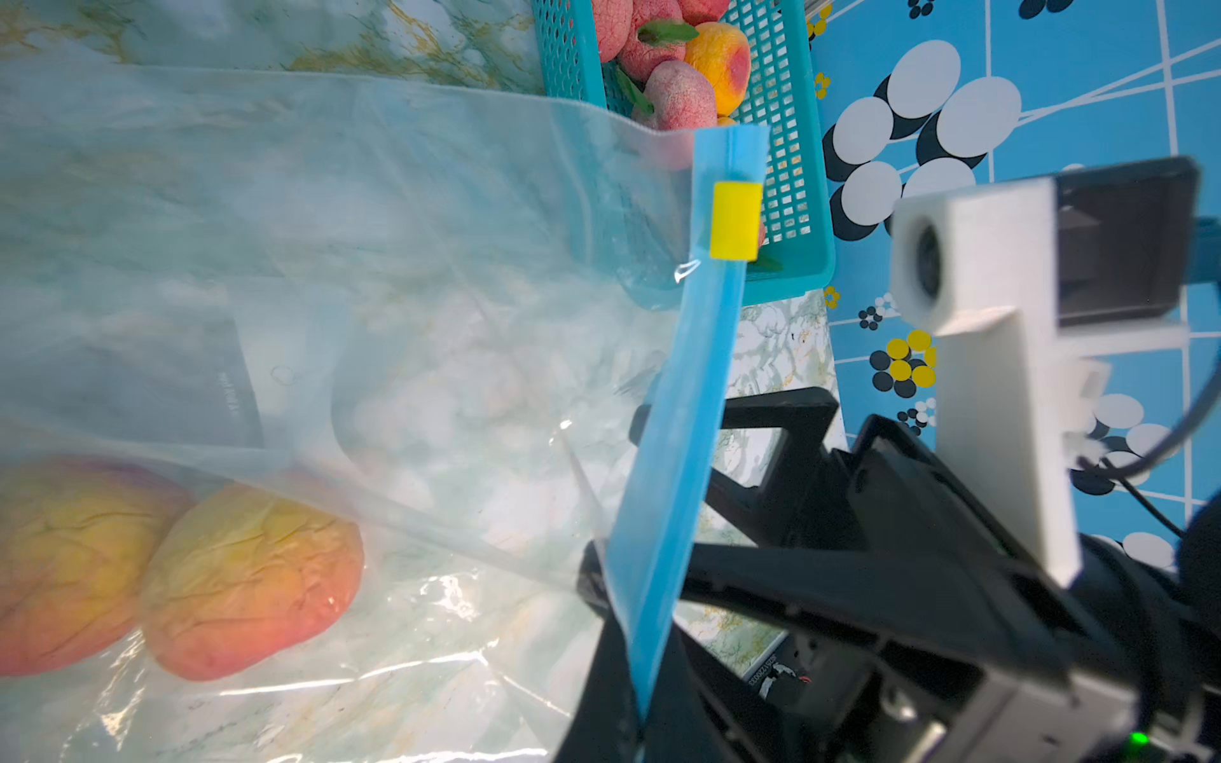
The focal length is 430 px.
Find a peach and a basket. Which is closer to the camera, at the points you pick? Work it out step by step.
Peach: at (252, 578), depth ≈ 17.5 cm
Basket: at (778, 102), depth ≈ 41.6 cm
Comparison: 17.5 < 41.6
Closer to the camera: peach
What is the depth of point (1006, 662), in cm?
7.1
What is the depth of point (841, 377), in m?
0.674
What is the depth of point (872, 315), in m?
0.622
